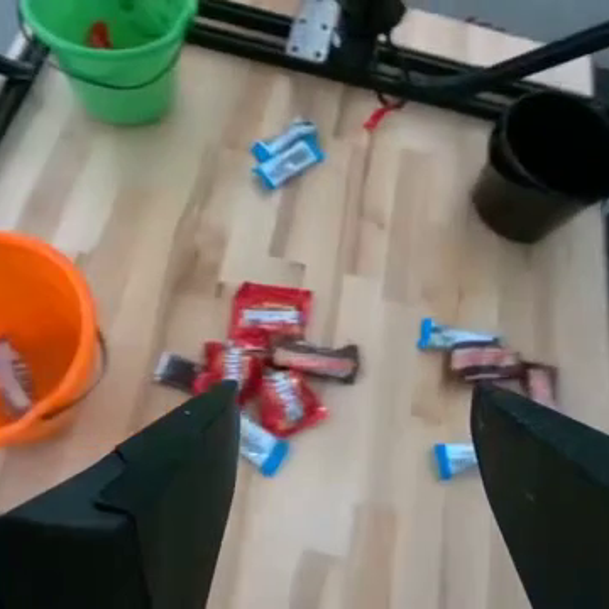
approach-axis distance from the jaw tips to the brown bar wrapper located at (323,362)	0.394 metres
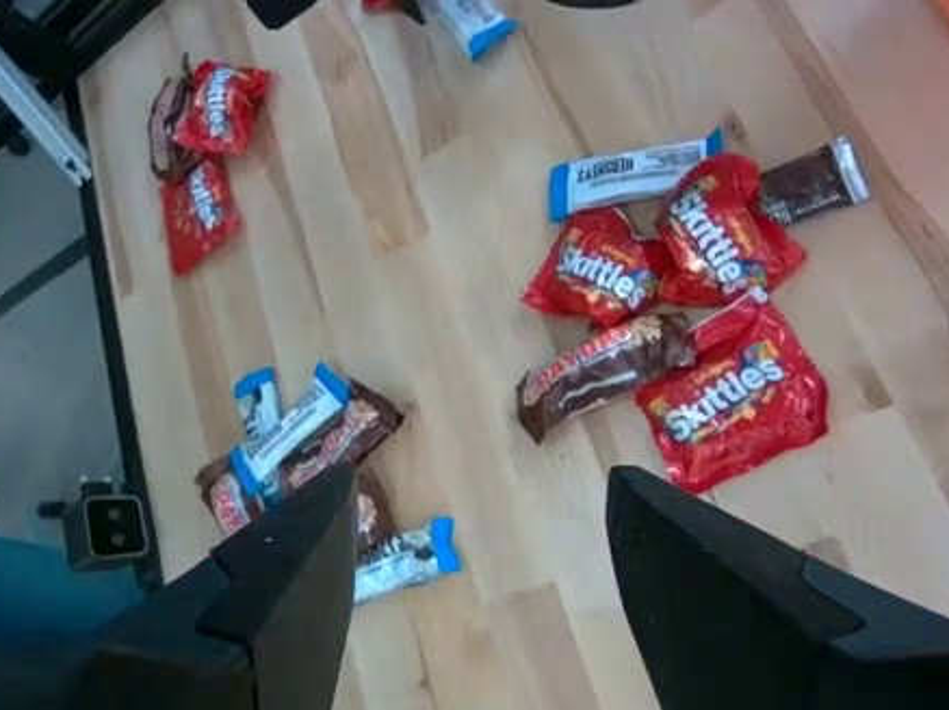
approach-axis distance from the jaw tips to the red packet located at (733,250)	0.227 metres
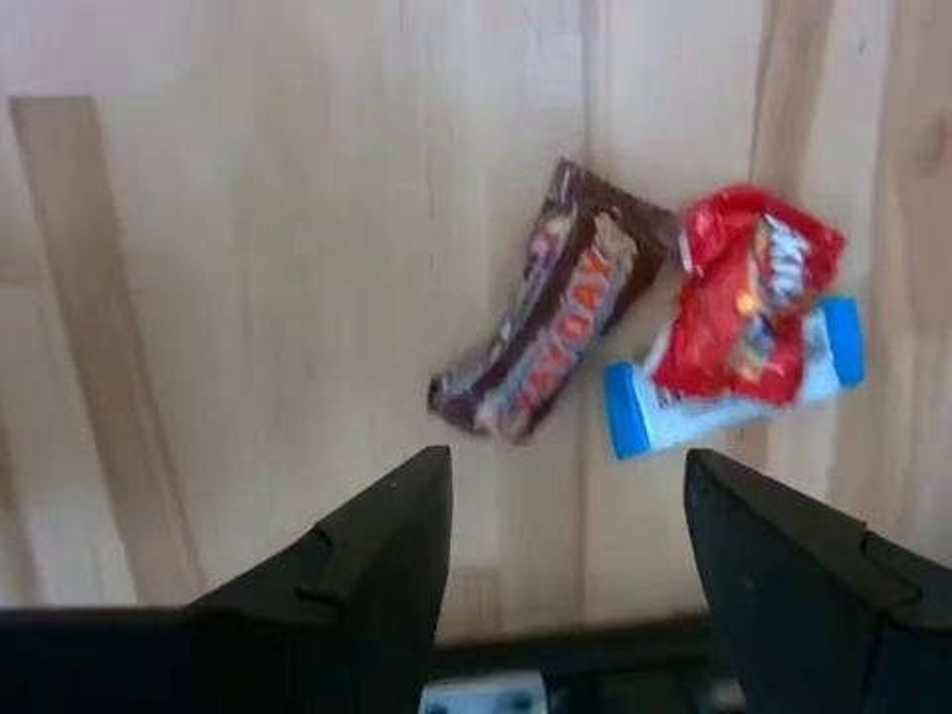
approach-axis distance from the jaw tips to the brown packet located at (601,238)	0.094 metres
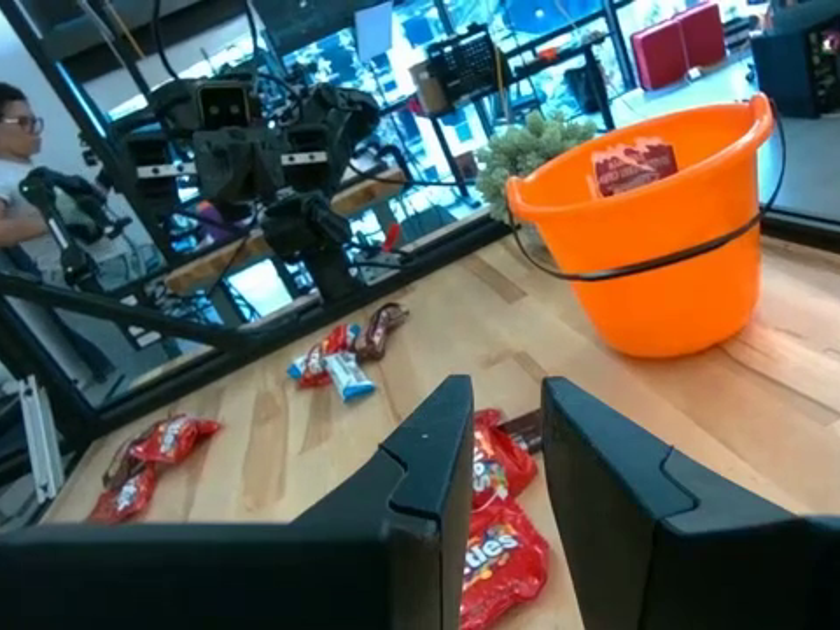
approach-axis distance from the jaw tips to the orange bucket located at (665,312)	0.237 metres
